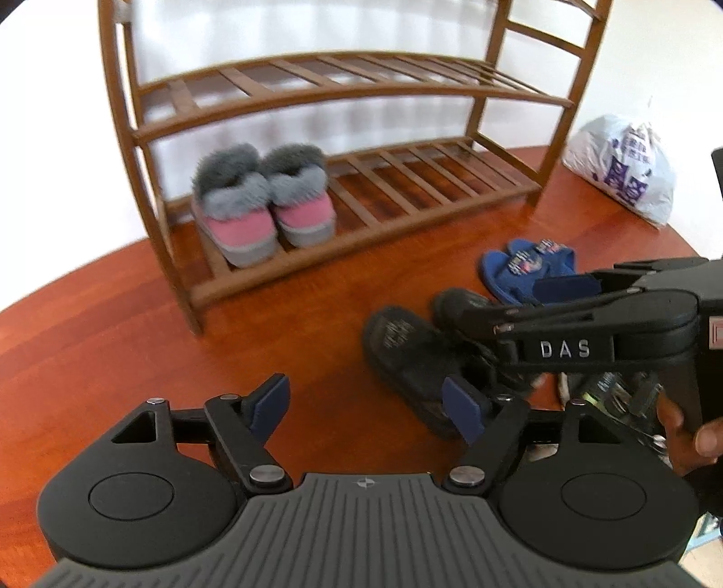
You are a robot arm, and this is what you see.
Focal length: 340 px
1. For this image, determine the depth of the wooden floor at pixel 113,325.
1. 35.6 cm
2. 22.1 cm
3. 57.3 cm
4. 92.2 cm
1. 35.6 cm
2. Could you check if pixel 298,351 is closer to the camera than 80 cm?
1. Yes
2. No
1. Yes
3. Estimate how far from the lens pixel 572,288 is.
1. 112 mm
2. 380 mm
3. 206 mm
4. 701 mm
3. 206 mm
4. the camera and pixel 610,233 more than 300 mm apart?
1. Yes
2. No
1. Yes
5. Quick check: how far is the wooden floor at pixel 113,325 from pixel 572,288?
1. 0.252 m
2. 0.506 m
2. 0.506 m
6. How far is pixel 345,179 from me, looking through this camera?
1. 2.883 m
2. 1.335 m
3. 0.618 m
3. 0.618 m
